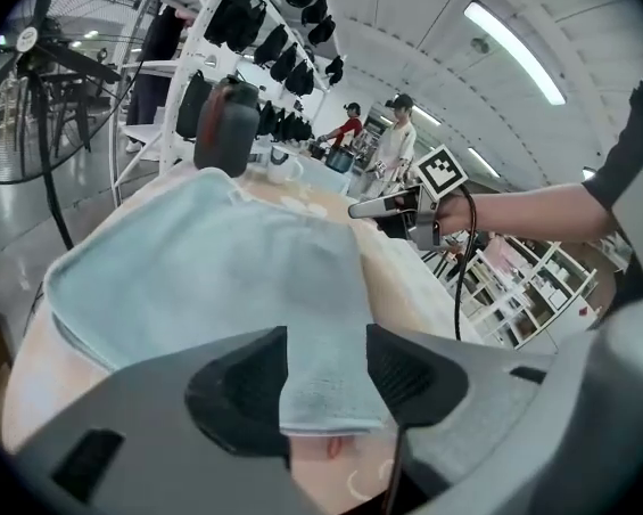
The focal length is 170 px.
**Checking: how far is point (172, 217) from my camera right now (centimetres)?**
Approximately 19.8 cm.

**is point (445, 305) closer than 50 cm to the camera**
yes

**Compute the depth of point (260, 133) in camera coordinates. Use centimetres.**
Somewhere near 95.1 cm.

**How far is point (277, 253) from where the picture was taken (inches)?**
Estimated at 9.5 in.

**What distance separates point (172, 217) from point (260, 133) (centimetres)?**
I'd say 109.7 cm.

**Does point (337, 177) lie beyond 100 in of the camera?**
no

